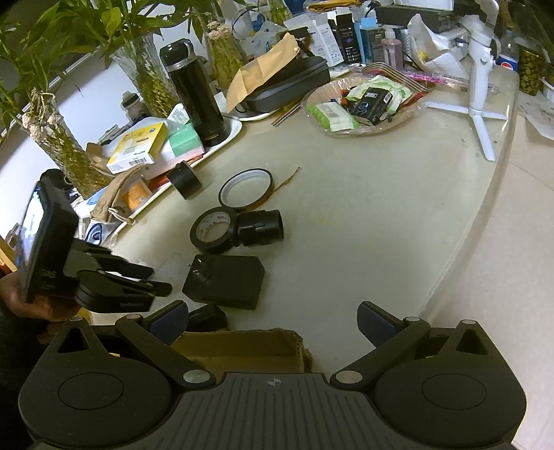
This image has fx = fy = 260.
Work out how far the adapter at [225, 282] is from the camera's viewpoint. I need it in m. 0.272 m.
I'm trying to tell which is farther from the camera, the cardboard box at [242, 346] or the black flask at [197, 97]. The black flask.
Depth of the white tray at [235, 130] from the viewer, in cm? 51.6 cm.
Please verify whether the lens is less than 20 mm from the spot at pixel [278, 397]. No.
